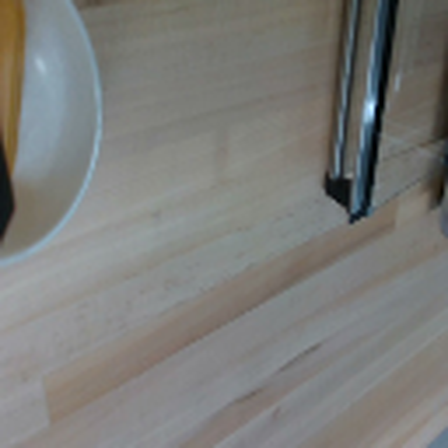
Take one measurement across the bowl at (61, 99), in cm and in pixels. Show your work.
True size ≈ 5.1 cm
Edge pixels: (23, 131), (100, 139)
Size in the image = √((100 - 23)² + (139 - 131)²) = 77 px
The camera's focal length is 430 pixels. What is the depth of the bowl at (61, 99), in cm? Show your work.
Distance from the camera = focal length × true size / size in the image = 430 × 5.1 / 77 = 28.5 cm
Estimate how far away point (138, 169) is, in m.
0.32
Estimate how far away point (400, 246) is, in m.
0.53
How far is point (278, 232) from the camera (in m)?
0.41
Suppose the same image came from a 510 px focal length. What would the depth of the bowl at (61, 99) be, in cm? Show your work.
Distance from the camera = focal length × true size / size in the image = 510 × 5.1 / 77 = 33.8 cm
